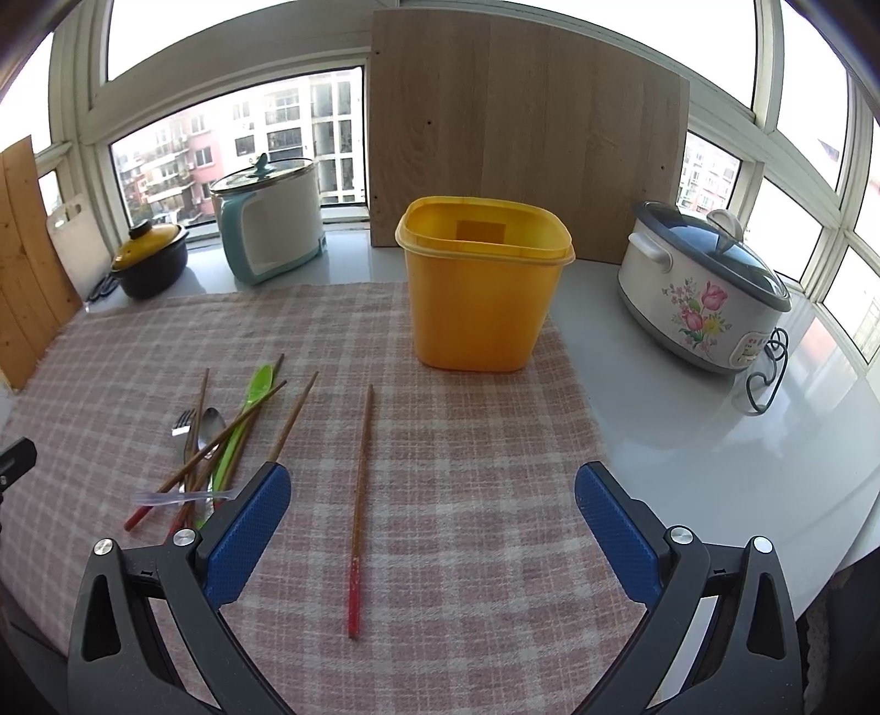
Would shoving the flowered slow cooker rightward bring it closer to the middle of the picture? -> no
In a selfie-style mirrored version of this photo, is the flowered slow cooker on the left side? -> yes
